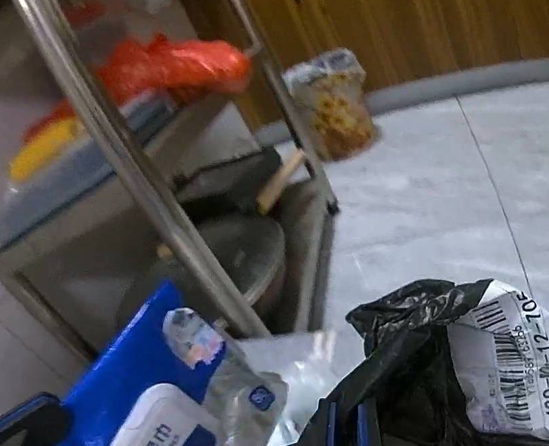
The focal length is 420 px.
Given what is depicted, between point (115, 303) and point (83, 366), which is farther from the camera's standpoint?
point (115, 303)

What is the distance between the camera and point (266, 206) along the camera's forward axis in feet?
2.660

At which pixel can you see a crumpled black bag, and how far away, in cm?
(415, 349), 10.8 cm

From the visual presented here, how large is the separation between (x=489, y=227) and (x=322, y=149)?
64.5cm

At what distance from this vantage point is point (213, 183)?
0.927 meters

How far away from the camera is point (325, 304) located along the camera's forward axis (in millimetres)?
819

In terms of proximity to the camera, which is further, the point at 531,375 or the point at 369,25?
the point at 369,25

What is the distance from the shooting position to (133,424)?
15.6cm

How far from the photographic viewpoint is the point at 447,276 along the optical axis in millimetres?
727

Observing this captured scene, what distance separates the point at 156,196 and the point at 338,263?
0.560m

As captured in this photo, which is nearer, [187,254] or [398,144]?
[187,254]

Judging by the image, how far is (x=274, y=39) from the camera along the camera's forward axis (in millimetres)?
1378

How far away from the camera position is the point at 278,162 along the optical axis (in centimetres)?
89.6

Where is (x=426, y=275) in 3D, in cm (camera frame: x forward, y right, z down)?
(75.5, 29.2, 9.7)

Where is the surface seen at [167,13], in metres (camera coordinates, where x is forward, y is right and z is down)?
(1.261, -0.388, -0.729)

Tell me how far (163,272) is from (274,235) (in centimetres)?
22.1

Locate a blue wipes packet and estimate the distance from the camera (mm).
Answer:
[132, 436], 154 mm

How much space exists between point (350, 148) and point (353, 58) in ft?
0.945

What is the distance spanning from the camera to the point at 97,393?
0.154m
